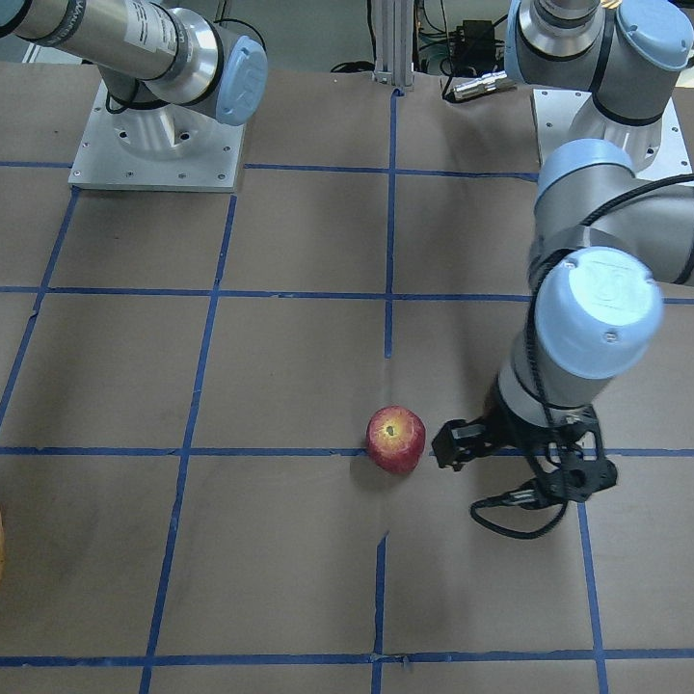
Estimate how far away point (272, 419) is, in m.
0.87
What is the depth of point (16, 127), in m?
1.10
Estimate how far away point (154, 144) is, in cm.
103.9
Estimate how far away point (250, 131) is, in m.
1.11
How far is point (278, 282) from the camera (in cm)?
97.9
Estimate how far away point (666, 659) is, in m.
0.75
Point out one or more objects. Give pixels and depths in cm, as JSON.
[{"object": "black power adapter", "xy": [474, 40], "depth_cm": 221.9}, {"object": "aluminium frame post", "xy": [393, 19], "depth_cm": 108.8}]
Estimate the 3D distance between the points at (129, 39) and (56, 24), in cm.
9.3
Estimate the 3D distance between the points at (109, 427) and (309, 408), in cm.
25.4
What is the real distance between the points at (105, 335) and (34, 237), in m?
0.22
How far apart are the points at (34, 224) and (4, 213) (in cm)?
6.0
